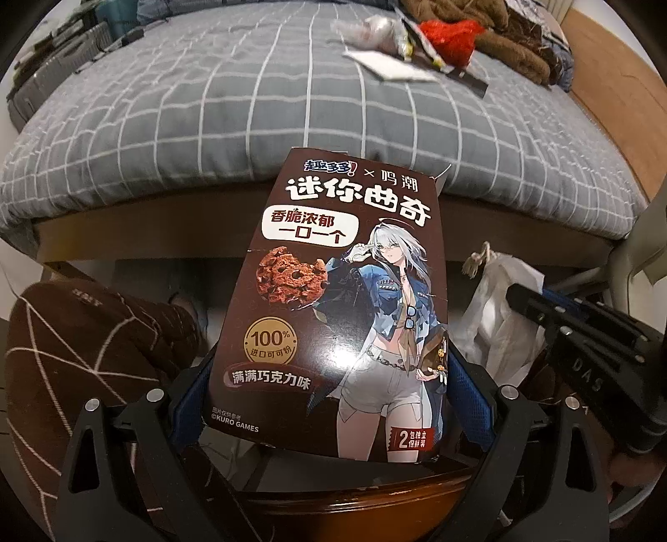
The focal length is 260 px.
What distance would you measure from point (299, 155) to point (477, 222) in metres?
0.29

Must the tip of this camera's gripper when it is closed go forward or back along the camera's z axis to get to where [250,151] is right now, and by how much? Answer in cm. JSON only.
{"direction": "forward", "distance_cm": 6.1}

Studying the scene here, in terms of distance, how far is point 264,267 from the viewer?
0.10m

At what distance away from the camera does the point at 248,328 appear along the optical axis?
9.0 cm

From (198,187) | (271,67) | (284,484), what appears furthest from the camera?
(284,484)

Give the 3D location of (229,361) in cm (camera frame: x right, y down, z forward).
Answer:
(-3.7, 3.1, 8.4)

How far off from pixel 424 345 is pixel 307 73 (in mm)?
252

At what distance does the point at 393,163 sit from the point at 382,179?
0.09 meters

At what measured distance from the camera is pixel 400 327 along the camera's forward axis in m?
0.09

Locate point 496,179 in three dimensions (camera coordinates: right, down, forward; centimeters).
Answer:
(17.5, -10.0, 21.8)

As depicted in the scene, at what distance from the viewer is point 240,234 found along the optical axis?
33.7 centimetres

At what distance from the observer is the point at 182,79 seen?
0.18m

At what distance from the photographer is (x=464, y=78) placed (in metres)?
0.25

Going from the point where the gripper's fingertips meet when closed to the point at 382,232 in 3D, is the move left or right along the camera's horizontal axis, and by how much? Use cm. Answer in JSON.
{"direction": "right", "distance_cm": 2.4}

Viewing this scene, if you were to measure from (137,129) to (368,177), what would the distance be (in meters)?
0.23

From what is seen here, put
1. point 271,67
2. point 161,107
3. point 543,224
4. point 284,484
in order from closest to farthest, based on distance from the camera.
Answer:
point 161,107 < point 271,67 < point 543,224 < point 284,484

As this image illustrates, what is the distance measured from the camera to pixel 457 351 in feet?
0.31

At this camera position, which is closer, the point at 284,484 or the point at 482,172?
the point at 482,172

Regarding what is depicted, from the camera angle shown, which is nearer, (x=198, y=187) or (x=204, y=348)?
(x=198, y=187)

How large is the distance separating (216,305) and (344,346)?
2.000 ft

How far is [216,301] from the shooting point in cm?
61.8

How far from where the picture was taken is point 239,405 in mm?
76

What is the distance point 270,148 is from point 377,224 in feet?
0.43

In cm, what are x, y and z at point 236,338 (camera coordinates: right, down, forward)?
(-3.4, 2.4, 8.8)

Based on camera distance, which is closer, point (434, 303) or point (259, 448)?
point (434, 303)

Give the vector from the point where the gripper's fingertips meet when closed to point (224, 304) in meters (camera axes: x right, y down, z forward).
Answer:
(-0.275, 0.042, 0.488)

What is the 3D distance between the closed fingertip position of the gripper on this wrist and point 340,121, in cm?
17.3
